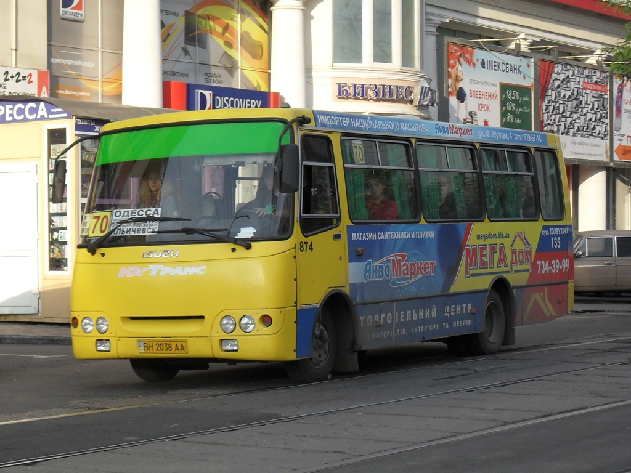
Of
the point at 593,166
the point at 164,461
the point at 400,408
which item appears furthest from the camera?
the point at 593,166

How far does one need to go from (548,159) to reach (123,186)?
7155mm

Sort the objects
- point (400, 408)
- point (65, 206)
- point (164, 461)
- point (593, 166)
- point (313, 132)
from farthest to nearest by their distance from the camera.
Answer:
point (593, 166) → point (65, 206) → point (313, 132) → point (400, 408) → point (164, 461)

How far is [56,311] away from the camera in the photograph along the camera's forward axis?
753 inches

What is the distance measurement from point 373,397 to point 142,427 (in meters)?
2.45

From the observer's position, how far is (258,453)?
7375 mm

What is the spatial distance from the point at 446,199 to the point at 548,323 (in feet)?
25.8

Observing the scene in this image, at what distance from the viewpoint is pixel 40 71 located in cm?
2281

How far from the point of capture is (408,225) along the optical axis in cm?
1265

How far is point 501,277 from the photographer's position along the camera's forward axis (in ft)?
47.6

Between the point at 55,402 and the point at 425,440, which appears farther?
the point at 55,402

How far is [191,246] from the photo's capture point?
10.6 m

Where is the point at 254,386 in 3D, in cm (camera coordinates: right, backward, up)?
(-60, -1122, -149)

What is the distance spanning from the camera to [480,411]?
915 centimetres

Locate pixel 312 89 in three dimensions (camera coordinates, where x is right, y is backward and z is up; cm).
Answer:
(-7, -2862, 373)

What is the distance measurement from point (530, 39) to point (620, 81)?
6.63 metres

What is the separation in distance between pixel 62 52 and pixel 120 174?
43.3 ft

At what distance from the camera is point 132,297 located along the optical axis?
10719 mm

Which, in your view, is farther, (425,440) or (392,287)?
(392,287)

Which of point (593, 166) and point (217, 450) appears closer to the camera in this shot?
point (217, 450)

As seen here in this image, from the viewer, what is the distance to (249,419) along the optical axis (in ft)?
29.1

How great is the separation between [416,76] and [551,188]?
46.7ft

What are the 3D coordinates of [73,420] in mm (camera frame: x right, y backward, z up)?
(-1911, -8906, -1458)
